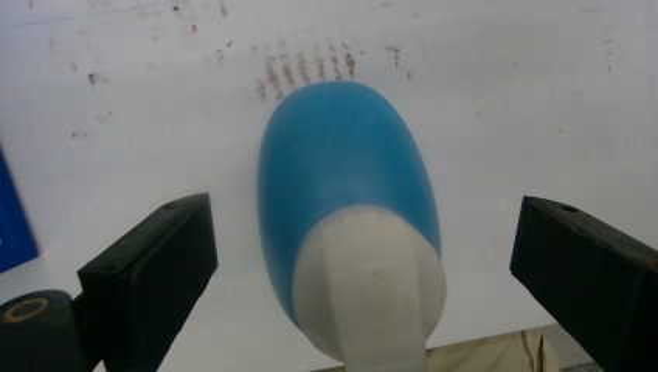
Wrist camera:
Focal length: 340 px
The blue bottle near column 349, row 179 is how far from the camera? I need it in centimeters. about 8.3 cm
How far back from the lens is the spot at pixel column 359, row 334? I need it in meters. about 0.061 m
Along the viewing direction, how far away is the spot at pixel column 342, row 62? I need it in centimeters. about 24.2 cm
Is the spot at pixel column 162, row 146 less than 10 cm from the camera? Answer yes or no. no
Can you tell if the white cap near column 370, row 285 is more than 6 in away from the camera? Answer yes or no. no
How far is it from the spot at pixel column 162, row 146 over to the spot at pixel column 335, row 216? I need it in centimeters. about 21.1 cm
